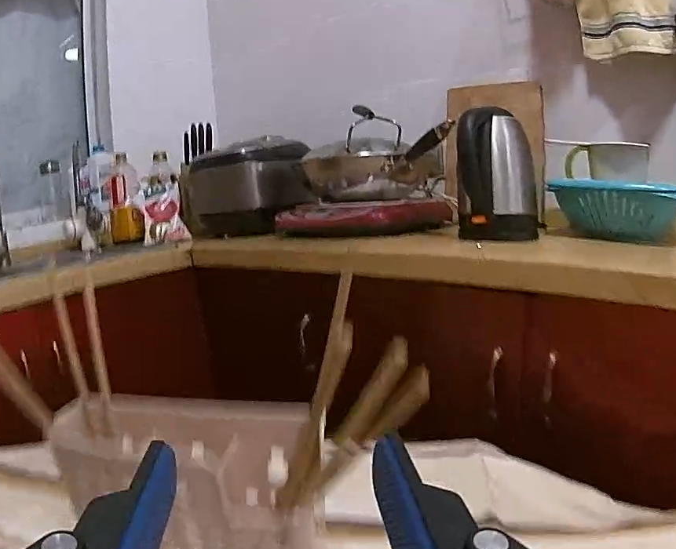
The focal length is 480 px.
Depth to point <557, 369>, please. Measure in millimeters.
582 mm
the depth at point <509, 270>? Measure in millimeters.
597 mm
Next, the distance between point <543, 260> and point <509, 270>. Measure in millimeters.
49 mm
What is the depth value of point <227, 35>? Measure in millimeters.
1637 mm
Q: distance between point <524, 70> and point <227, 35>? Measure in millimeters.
1118 mm
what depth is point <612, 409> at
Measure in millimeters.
538 mm
